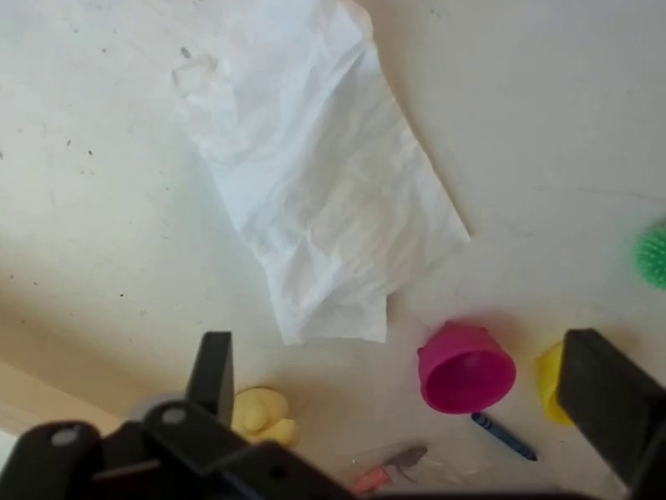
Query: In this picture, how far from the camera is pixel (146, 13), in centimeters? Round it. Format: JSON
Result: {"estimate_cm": 27}
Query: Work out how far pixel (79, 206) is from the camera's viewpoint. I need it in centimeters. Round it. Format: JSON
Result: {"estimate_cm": 31}
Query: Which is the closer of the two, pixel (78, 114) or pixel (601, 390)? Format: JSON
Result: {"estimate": "pixel (601, 390)"}
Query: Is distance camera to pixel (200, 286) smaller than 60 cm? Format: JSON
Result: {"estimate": true}
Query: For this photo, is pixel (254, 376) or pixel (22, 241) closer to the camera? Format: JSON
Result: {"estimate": "pixel (22, 241)"}
